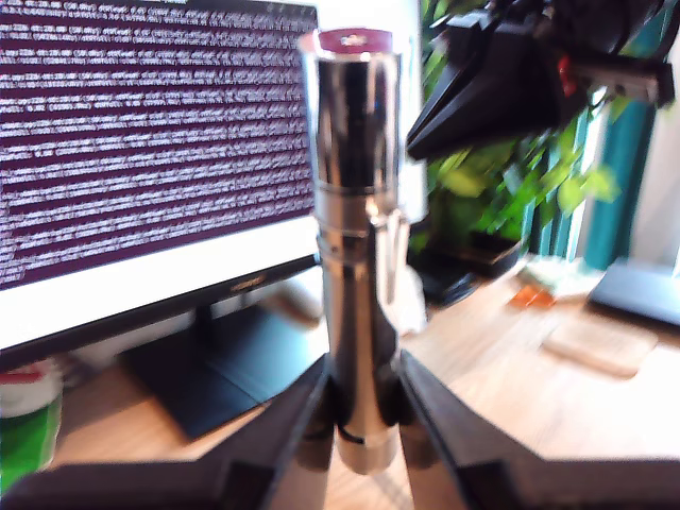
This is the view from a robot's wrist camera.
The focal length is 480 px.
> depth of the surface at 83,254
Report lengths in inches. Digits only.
14.4
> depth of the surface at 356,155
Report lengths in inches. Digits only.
3.1
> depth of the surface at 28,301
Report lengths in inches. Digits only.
13.7
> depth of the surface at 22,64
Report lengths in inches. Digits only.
12.4
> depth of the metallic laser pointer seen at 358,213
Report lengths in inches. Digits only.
3.3
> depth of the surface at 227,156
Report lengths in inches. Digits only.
16.8
